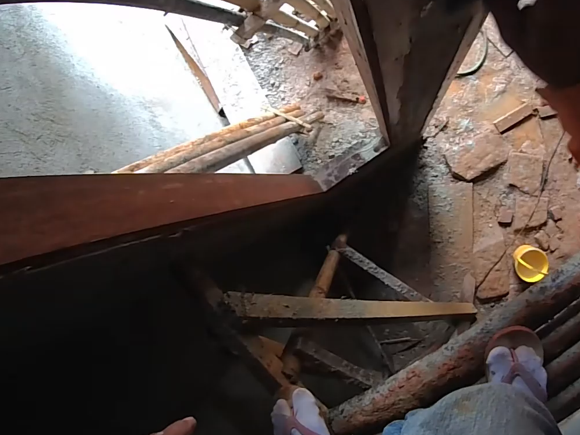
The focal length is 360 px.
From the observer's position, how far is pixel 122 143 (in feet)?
3.746

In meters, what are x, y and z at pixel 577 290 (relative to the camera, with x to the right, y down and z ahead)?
(0.407, 0.109, 0.386)

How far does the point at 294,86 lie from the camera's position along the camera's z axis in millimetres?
2072

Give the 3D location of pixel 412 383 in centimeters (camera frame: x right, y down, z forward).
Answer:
(17.6, 25.6, 48.2)

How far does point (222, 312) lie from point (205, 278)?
0.273ft

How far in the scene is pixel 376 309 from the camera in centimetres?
92.0

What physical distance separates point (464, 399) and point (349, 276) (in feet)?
4.447

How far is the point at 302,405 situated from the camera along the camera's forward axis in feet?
1.710

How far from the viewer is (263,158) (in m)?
2.124

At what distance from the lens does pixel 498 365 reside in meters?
0.409

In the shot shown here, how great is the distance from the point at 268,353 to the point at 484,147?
1.664m

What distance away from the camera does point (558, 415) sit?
0.406 metres

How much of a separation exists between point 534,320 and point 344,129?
170.3 cm

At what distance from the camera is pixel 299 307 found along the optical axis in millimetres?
738

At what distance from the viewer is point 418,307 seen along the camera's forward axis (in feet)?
3.539

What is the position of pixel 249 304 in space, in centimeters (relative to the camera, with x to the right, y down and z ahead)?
(-8.0, 16.1, 65.7)
